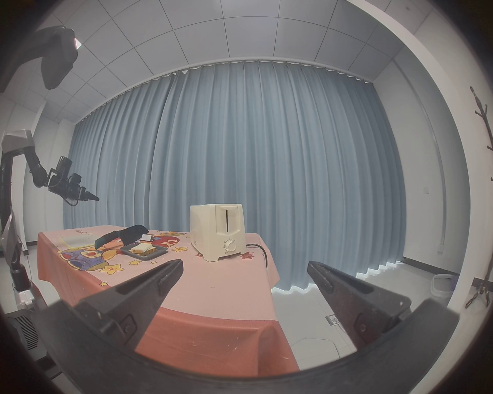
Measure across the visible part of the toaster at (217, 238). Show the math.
True span ≈ 15.2 cm
Opposite edges: (215, 204), (219, 257)
Span in pixels = √((219 − 215)² + (257 − 204)²) = 53 px
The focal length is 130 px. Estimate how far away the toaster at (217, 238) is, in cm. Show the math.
Depth = focal length × true span ÷ span in pixels = 130 × 15.2 ÷ 53 = 37.3 cm
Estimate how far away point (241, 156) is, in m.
1.27
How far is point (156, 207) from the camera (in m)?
1.27
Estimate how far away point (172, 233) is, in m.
0.70
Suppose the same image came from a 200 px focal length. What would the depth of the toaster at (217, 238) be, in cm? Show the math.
Depth = focal length × true span ÷ span in pixels = 200 × 15.2 ÷ 53 = 57.4 cm
